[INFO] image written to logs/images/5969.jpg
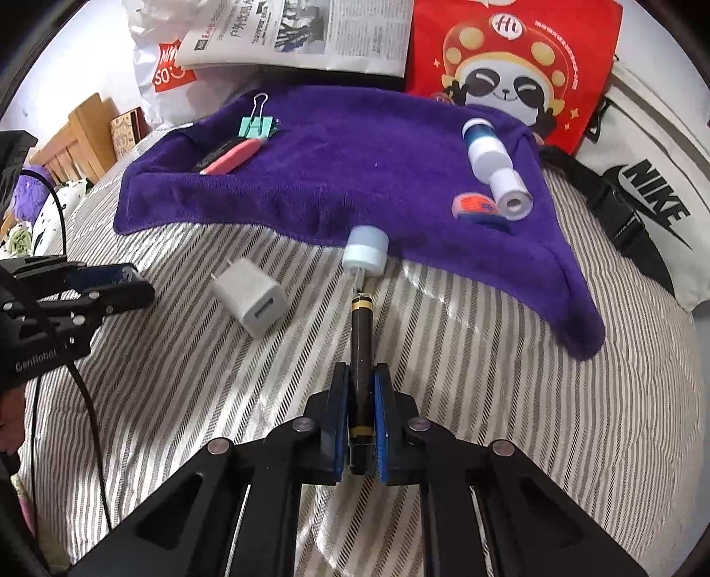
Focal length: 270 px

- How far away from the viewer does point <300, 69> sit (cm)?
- 24.6 cm
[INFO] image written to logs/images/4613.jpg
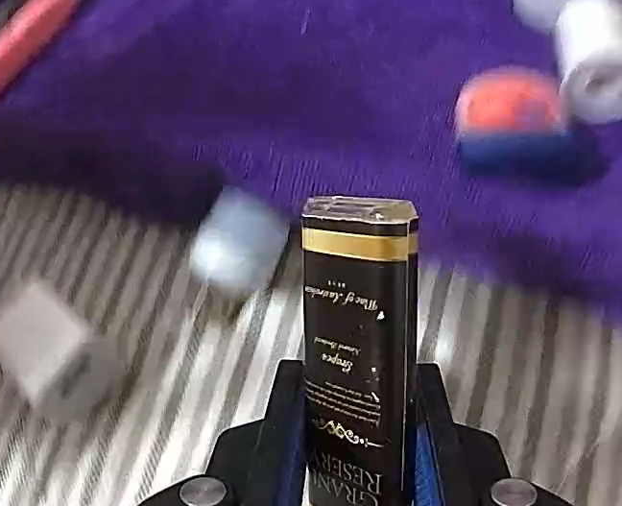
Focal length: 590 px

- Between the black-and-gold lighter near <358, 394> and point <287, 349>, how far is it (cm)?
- 6.4 cm
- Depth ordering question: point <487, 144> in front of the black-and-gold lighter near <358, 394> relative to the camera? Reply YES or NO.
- NO
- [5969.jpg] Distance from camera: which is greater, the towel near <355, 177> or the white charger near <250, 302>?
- the towel
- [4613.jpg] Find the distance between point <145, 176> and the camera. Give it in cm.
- 16.4 cm
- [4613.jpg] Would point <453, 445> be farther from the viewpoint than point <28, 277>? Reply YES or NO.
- NO
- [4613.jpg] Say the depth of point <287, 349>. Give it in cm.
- 16.2 cm
